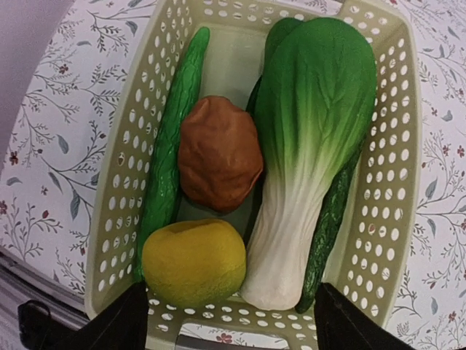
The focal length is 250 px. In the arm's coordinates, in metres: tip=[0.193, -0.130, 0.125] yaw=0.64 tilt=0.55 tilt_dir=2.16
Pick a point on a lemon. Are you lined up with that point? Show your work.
Lemon: pixel (193, 259)
Going straight down, the gripper lands at: (229, 265)
Gap right in the image ~ -0.021 m
Gap up in the image ~ 0.005 m
Image right, in the arm's axes = (cos(yaw), sin(yaw)) = (cos(0.64), sin(0.64)) = (0.802, 0.597)
Image up, in the arm's axes = (-sin(yaw), cos(yaw)) = (-0.597, 0.802)
Move = gap right * image right + gap up * image up = -0.021 * (0.802, 0.597) + 0.005 * (-0.597, 0.802) = (-0.020, -0.009) m
Target = tip + move = (0.193, -0.130) + (-0.020, -0.009) = (0.173, -0.139) m
Distance to move = sqrt((-0.020)**2 + (-0.009)**2) = 0.022 m
Lined up (within 0.02 m)? 0.022 >= 0.02, so no
